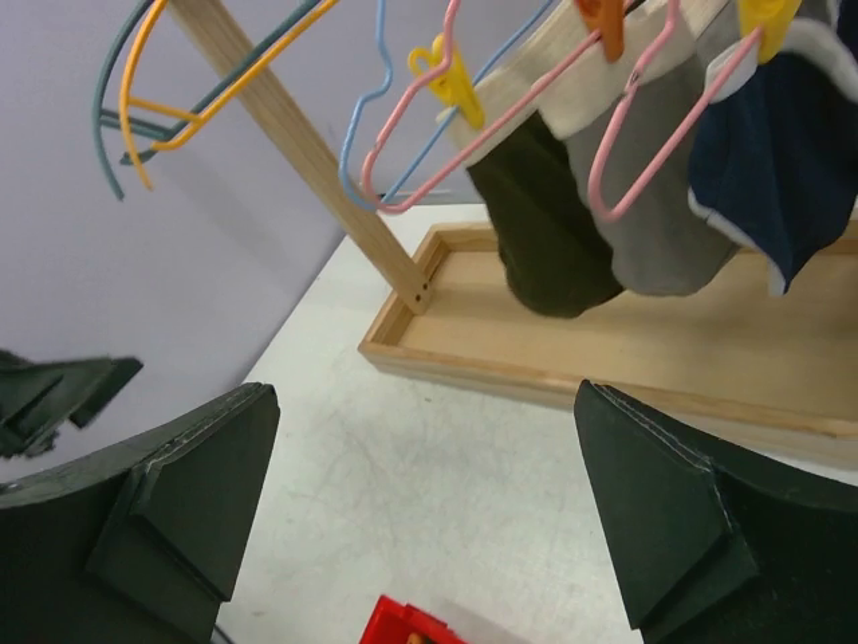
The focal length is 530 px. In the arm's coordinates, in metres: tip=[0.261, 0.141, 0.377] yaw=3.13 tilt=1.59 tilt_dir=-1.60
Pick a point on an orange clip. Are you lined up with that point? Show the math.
Orange clip: pixel (606, 20)
Where the gripper would land if lowered vertically: (662, 638)
Offset right in the picture: about 0.097 m (measured parallel to the ground, though from here the point appears left of the landing spot)
Offset up in the picture: about 0.218 m
Picture right, in the arm's axes = (cos(yaw), sin(yaw)) = (cos(3.13), sin(3.13)) = (-1.000, 0.012)
Picture up, in the arm's axes = (-sin(yaw), cos(yaw)) = (-0.012, -1.000)
Move = offset right * picture right + offset up * picture up = 0.097 * (-1.000, 0.012) + 0.218 * (-0.012, -1.000) = (-0.100, -0.217) m
Target = tip + move = (0.261, 0.141) + (-0.100, -0.217) = (0.161, -0.076) m
Distance to move = sqrt((-0.100)^2 + (-0.217)^2) = 0.239 m
Lined up (within 0.02 m)? 0.239 >= 0.02, so no
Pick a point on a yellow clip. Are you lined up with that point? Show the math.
Yellow clip: pixel (453, 87)
Where the gripper would land if lowered vertically: (662, 638)
Offset right in the picture: about 0.009 m (measured parallel to the ground, though from here the point appears left of the landing spot)
Offset up in the picture: about 0.222 m
Picture right, in the arm's axes = (cos(yaw), sin(yaw)) = (cos(3.13), sin(3.13)) = (-1.000, 0.012)
Picture up, in the arm's axes = (-sin(yaw), cos(yaw)) = (-0.012, -1.000)
Move = offset right * picture right + offset up * picture up = 0.009 * (-1.000, 0.012) + 0.222 * (-0.012, -1.000) = (-0.012, -0.222) m
Target = tip + move = (0.261, 0.141) + (-0.012, -0.222) = (0.249, -0.081) m
Distance to move = sqrt((-0.012)^2 + (-0.222)^2) = 0.222 m
Lined up (within 0.02 m)? 0.222 >= 0.02, so no
